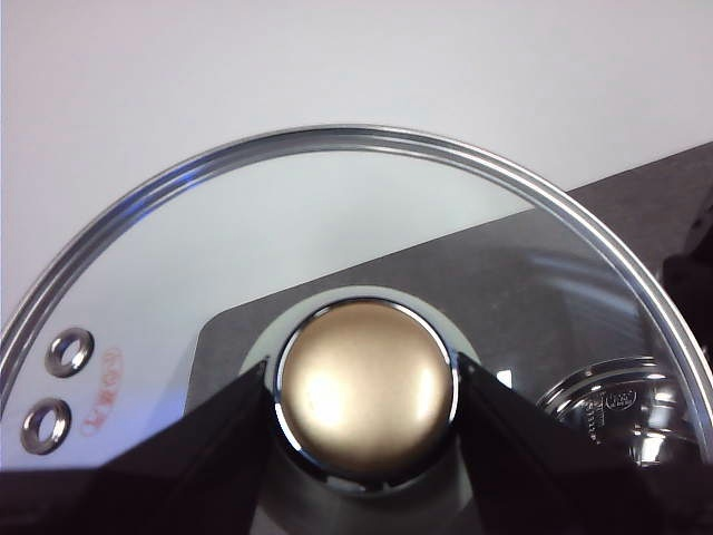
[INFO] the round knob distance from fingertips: 3 cm
